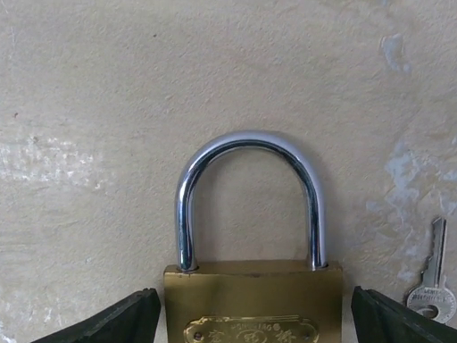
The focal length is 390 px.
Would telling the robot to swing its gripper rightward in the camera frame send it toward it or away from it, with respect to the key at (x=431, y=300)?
toward it
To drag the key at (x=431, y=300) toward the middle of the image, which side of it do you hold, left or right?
left
